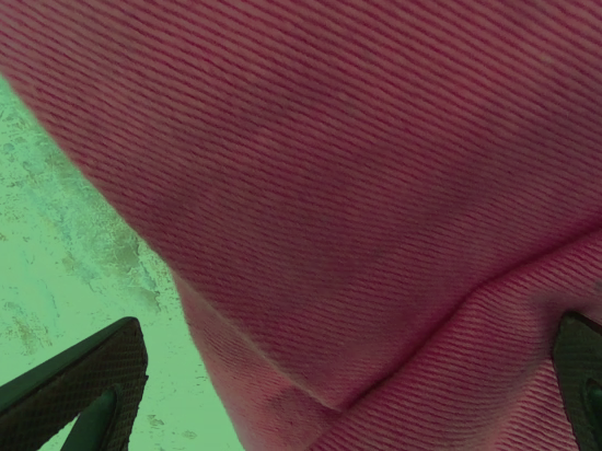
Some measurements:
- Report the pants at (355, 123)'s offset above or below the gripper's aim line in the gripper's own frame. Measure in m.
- Up: 0.049 meters.
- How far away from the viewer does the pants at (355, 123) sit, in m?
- 0.076 meters.
